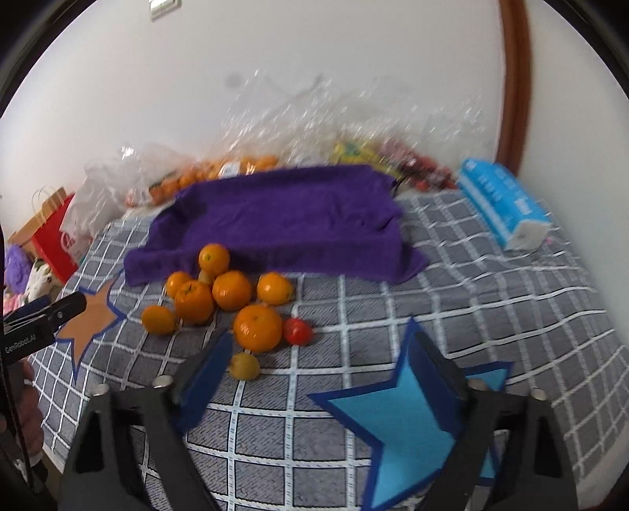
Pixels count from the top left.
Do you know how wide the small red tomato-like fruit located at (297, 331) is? 2.7 cm
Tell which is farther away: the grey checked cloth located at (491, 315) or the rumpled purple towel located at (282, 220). the rumpled purple towel
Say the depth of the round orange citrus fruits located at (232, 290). 22.1 cm
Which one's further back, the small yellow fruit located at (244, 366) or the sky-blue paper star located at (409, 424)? the small yellow fruit
